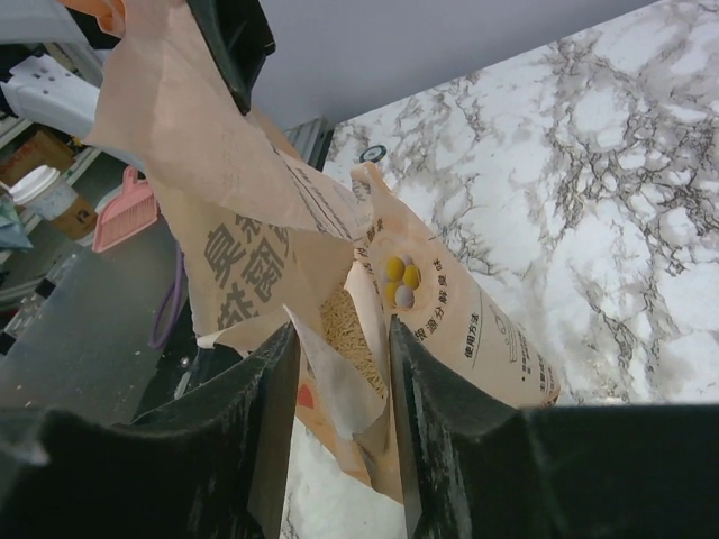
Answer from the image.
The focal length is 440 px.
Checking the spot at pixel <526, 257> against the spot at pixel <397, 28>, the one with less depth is the spot at pixel <526, 257>.
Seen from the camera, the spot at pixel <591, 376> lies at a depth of 29 cm.
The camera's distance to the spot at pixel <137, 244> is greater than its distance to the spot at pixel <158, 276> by 11 cm.
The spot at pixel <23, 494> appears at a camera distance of 3 cm.
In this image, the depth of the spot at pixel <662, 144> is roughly 39 cm.
